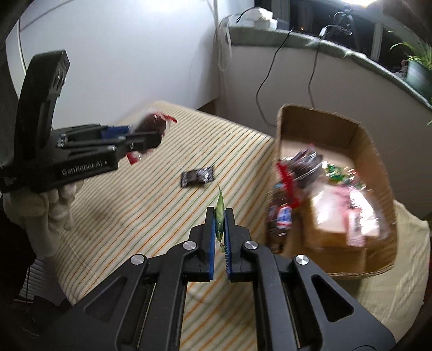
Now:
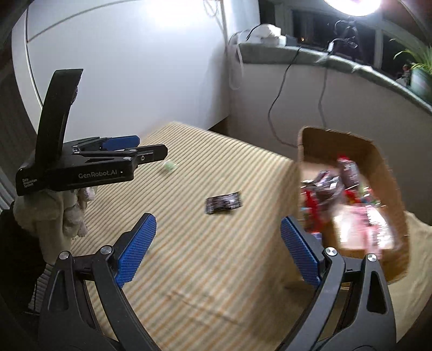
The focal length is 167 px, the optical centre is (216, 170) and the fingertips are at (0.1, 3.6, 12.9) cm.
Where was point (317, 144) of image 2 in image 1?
[299, 122]
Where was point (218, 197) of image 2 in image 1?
[192, 171]
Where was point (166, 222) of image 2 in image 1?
[141, 195]
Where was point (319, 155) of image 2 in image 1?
[302, 134]
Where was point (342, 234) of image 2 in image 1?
[319, 214]
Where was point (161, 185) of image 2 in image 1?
[141, 160]
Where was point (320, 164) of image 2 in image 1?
[301, 143]
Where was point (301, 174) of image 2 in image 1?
[280, 151]
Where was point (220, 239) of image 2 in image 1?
[191, 213]
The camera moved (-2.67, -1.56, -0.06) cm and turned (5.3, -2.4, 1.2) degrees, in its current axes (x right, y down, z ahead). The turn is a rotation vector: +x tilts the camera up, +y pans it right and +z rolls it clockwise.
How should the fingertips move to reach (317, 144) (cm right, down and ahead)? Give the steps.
Match in image 1: (299, 122)
Lens distortion: too large to triangulate
Depth by eye ≈ 27.2 cm
Right of the camera ≈ 19.1 cm
Down from the camera ≈ -5.0 cm
From the fingertips = (right, down, depth) - fingertips = (19.1, -5.0, 27.2) - (0.1, 3.6, 12.9) = (19.0, -8.6, 14.3) cm
Between the fingers? no
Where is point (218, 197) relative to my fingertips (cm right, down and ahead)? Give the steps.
Match in image 1: (192, 171)
Lens distortion: small
With the camera's turn undone = (192, 171) rotated by (-5.3, 2.4, -1.2) degrees = (199, 187)
Disparity in x = 199 - 218 = -19 px
Pixels from centre = 199 - 216 = -17 px
Depth = (focal length × move right - pixels from centre × move ahead) / disparity = (167 × (-2.67) - (-17) × (-0.06)) / (-19) = (-445.89 - 1.02) / (-19) = -446.91 / (-19) = 23.5 cm
Right of the camera = (x - centre x) × depth / focal length = (218 - 216) × 23.5 / 167 = 0.3 cm
Down from the camera = (y - centre y) × depth / focal length = (197 - 170) × 23.5 / 167 = 3.8 cm
From the fingertips = (right, down, depth) - fingertips = (0.3, 3.8, 23.5) - (0.1, 3.6, 12.9) = (0.2, 0.2, 10.6) cm
Between the fingers? no
